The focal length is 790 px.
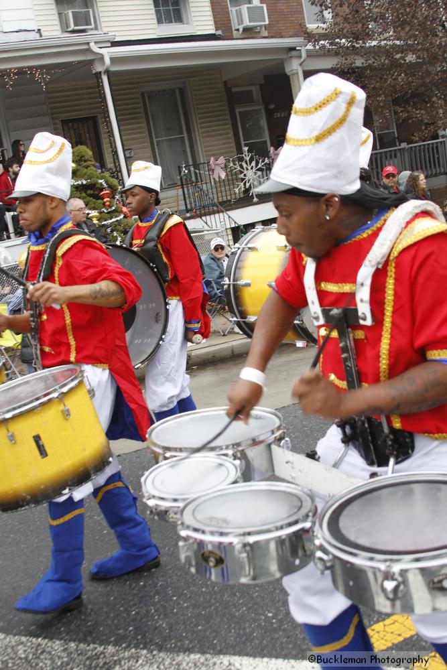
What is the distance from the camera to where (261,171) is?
19562 millimetres

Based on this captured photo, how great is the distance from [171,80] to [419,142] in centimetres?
748

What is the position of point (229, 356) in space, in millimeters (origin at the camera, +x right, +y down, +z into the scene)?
(77, 280, 10180)

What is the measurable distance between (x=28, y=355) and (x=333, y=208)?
15.0 ft

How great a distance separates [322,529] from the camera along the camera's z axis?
6.55 feet

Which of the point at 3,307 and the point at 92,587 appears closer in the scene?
the point at 92,587

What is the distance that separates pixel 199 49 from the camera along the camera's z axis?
54.6 feet

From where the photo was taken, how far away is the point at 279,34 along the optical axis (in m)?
19.7

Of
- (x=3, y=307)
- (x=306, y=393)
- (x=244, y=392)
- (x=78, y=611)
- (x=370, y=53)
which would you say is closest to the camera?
(x=306, y=393)

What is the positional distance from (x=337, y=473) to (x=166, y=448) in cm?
65

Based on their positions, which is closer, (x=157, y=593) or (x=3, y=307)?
(x=157, y=593)

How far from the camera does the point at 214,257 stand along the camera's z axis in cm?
1152

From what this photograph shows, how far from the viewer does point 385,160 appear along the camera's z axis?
20.6m

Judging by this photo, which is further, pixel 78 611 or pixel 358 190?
pixel 78 611

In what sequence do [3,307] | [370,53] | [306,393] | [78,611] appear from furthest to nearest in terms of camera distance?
[370,53] > [3,307] > [78,611] > [306,393]

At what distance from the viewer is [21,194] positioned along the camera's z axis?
3.76 meters

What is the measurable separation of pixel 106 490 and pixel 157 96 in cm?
1595

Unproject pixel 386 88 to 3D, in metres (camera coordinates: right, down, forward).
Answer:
(3.62, -5.48, 17.64)

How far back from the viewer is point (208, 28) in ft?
62.5

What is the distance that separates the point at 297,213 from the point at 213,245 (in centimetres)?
924

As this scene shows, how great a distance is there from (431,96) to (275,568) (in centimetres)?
1761

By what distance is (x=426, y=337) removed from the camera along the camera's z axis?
2156 millimetres

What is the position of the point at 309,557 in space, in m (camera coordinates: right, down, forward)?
(0.23, 0.58, 2.07)
